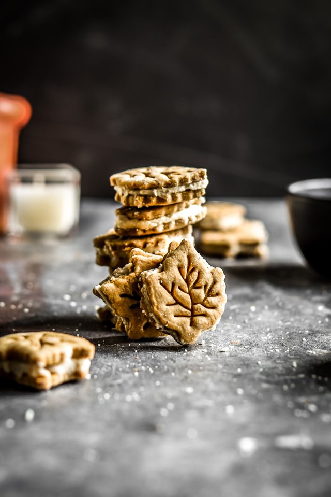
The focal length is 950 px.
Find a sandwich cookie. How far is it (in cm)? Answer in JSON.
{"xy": [159, 185], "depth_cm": 58.6}
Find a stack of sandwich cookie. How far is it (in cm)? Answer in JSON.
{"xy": [151, 215], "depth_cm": 59.1}
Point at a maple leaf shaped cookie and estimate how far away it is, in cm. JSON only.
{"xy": [183, 294], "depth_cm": 56.3}
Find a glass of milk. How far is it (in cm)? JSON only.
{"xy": [44, 200], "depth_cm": 87.9}
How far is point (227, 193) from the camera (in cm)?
111.7
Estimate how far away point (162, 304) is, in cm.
55.4
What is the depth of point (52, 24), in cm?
105.0
